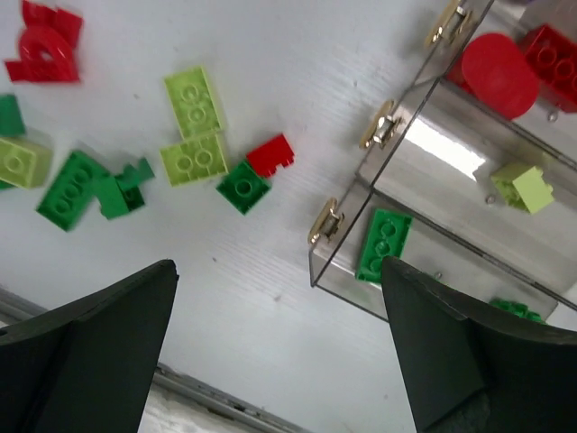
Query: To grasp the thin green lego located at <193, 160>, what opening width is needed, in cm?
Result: 3.1
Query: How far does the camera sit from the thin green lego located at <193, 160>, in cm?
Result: 27.5
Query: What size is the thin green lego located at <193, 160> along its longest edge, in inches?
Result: 1.8
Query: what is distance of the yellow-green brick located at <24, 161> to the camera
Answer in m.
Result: 0.275
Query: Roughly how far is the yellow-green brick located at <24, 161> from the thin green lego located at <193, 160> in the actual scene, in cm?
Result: 13.3
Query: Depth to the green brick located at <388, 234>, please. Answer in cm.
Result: 29.5
